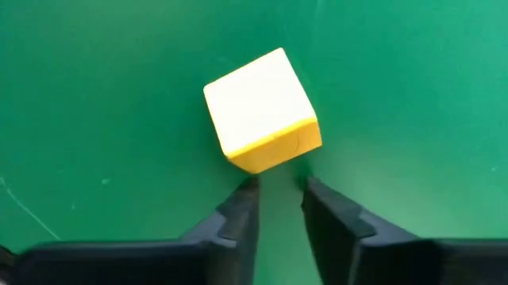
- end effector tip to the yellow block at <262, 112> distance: 44mm
